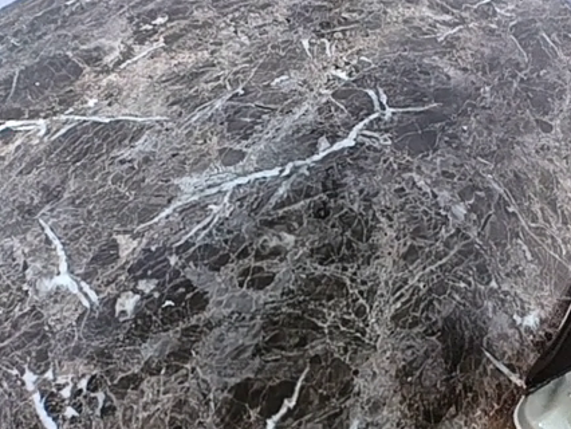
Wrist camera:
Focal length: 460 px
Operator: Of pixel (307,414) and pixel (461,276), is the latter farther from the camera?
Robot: Yes.
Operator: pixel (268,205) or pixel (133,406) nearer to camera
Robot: Pixel (133,406) is closer to the camera.
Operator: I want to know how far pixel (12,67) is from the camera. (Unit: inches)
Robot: Roughly 13.0 inches.
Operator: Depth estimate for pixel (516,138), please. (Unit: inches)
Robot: The camera is 12.3 inches from pixel (516,138).
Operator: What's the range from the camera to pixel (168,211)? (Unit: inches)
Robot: 10.2 inches from the camera.
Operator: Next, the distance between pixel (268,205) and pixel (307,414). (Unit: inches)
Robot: Around 4.7 inches, point to point.
